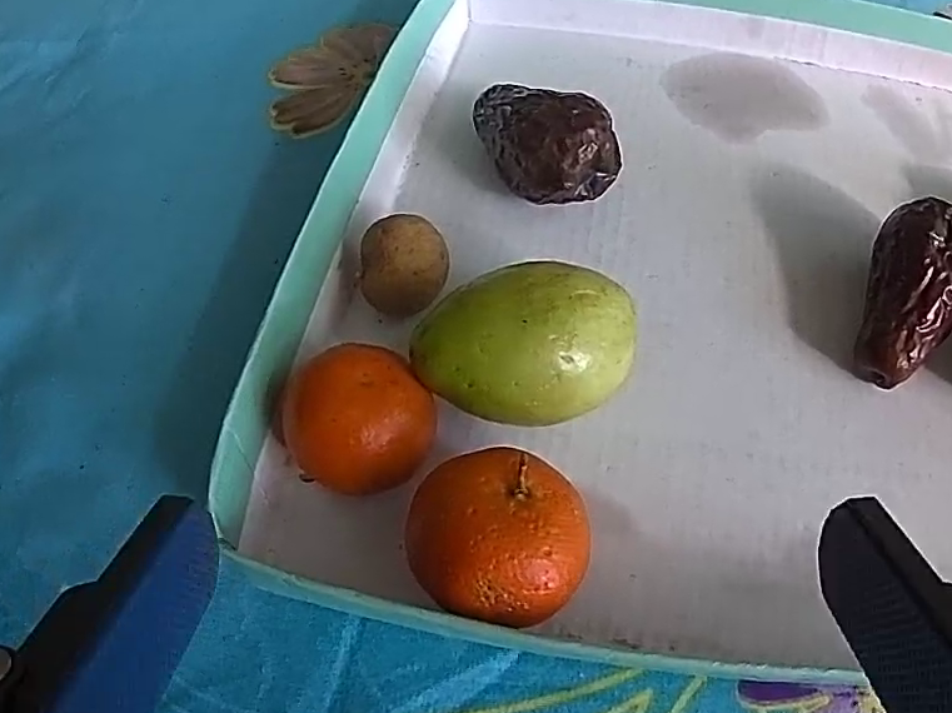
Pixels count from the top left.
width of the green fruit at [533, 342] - 2.0 inches
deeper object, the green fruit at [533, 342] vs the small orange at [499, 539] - The green fruit
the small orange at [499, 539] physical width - 1.5 inches
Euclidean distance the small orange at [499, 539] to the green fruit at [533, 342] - 1.8 inches
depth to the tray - 10.0 inches
